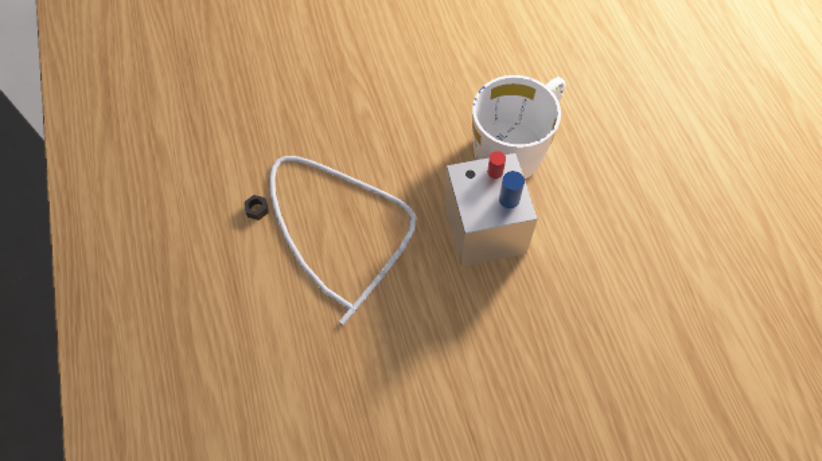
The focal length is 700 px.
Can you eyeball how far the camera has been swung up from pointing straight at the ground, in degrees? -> 27 degrees.
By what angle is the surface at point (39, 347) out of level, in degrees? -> 90 degrees.
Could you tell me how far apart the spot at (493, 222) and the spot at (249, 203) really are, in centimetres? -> 23cm.
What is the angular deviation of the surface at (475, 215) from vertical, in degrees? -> 90 degrees.
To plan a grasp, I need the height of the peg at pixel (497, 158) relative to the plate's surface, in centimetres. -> 2cm.
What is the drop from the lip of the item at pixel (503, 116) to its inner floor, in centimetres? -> 6cm.
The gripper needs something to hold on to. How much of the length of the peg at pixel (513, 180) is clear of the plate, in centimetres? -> 3cm.
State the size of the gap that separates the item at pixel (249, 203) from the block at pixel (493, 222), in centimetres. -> 16cm.
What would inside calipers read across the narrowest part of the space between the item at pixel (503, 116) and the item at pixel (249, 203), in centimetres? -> 20cm.
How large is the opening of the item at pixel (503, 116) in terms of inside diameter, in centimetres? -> 7cm.
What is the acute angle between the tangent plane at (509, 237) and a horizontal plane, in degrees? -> 90 degrees.
